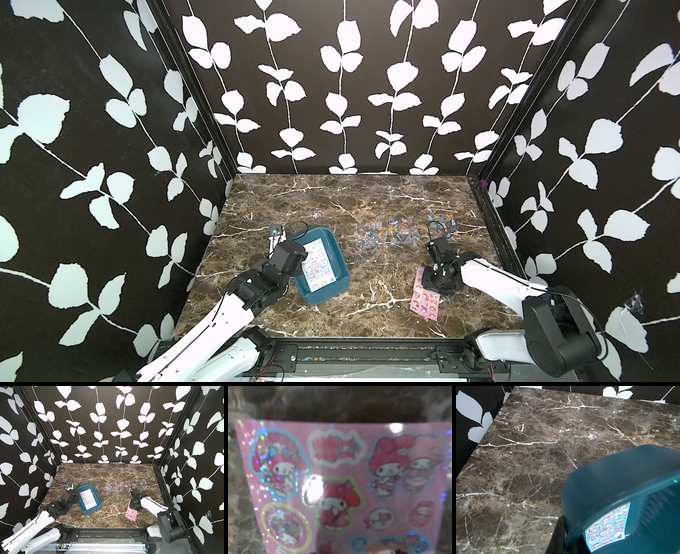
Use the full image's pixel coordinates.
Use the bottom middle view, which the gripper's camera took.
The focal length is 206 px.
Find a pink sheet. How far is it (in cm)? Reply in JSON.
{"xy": [351, 477], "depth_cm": 9.0}
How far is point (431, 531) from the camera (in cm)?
9.7
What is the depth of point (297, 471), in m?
0.092
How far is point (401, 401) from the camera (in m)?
0.085
